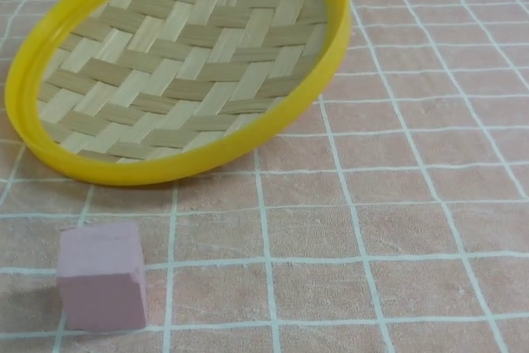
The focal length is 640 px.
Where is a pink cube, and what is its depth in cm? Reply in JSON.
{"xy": [100, 248], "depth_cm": 27.6}
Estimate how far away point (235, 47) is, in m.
0.417
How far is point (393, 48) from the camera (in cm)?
48.8
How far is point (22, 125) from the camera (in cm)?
39.9
